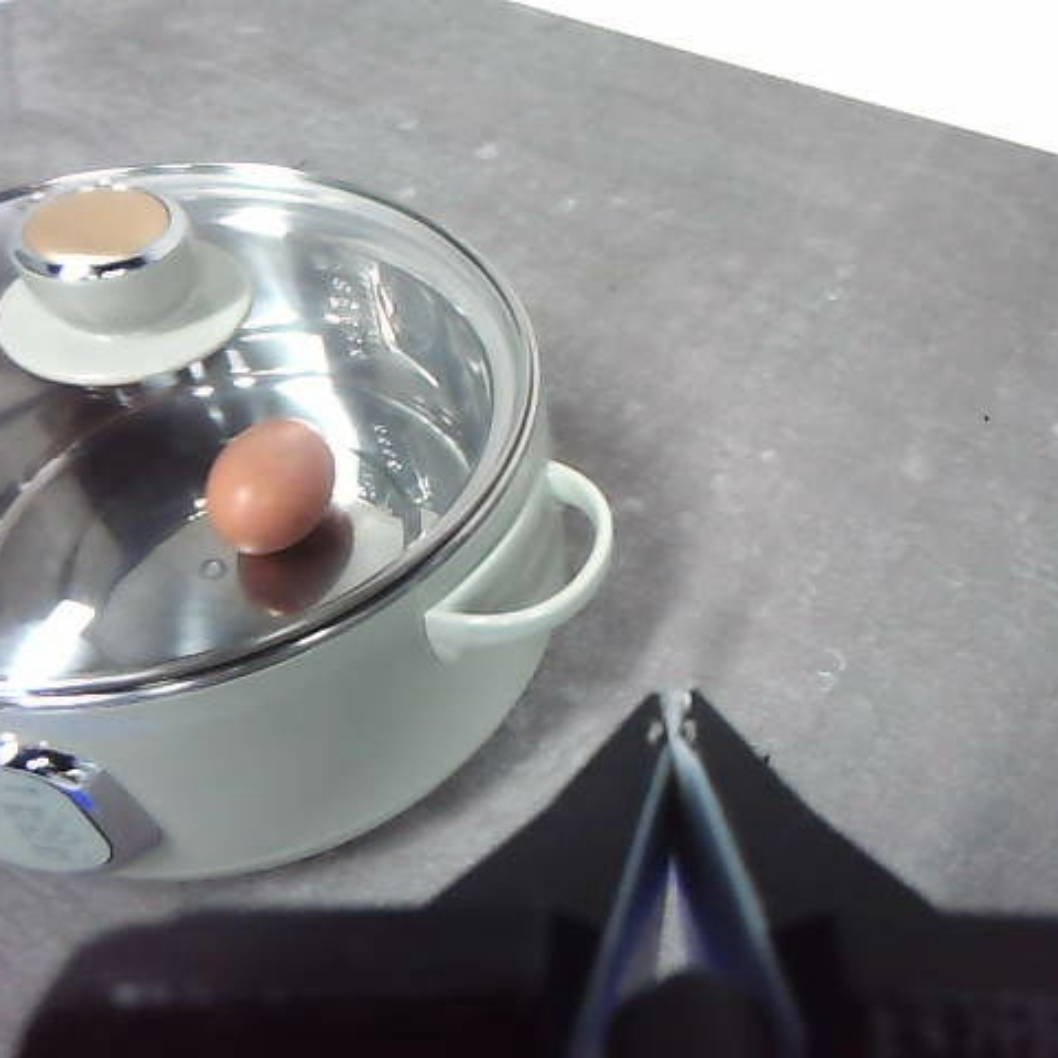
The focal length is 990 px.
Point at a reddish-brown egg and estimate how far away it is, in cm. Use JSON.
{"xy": [272, 488], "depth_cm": 36.5}
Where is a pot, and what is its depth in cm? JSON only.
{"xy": [285, 752], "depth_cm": 29.0}
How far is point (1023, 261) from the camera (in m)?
0.616
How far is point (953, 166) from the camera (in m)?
0.684
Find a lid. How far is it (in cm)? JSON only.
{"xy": [241, 422], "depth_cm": 41.1}
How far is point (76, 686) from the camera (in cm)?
24.9
